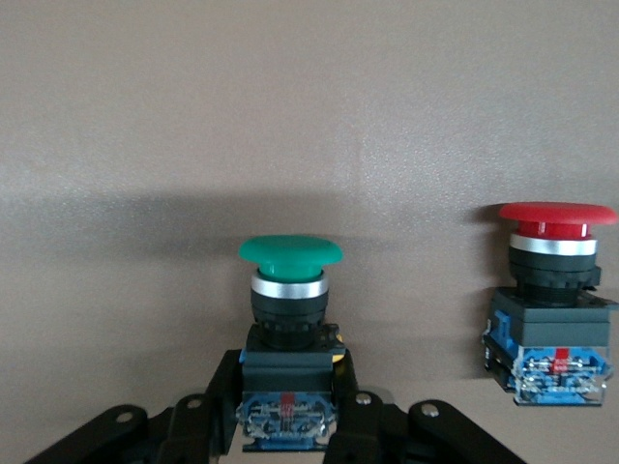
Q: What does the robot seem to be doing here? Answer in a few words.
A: Grasping a push button
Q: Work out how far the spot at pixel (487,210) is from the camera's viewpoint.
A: ~16.3 cm
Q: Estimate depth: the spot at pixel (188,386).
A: ~17.3 cm
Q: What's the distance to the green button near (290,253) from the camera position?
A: ~12.8 cm
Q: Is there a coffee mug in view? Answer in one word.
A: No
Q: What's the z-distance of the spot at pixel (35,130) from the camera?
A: ~16.2 cm
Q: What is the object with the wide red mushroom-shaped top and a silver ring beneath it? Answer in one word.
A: Button
